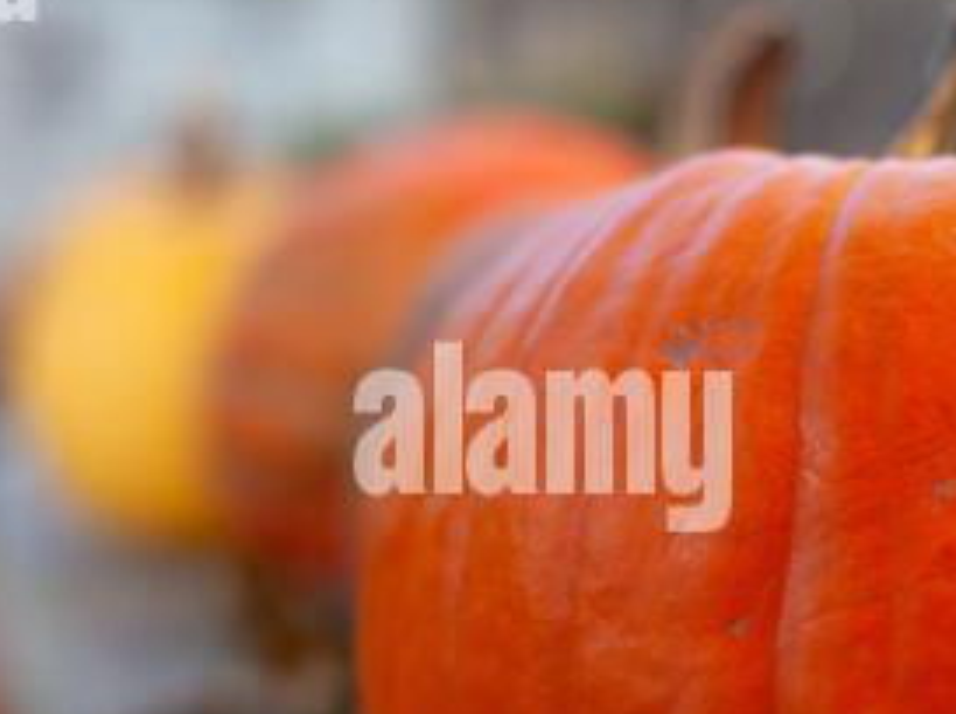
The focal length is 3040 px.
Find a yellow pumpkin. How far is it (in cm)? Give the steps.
Location: (138, 337)
Edge pixels: (96, 516), (187, 134)
Size in pixels = √((187 - 96)² + (516 - 134)²) = 393 px
True size ≈ 22.0 cm
Depth = focal length × true size / size in pixels = 3040 × 22.0 / 393 = 170.2 cm
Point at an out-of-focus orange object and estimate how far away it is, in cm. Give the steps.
Location: (365, 306)
Edge pixels: (222, 505), (516, 113)
Size in pixels = √((516 - 222)² + (505 - 113)²) = 490 px
True size ≈ 20.9 cm
Depth = focal length × true size / size in pixels = 3040 × 20.9 / 490 = 129.7 cm
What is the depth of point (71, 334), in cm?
172.1
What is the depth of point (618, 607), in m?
0.82
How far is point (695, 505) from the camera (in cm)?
81.7
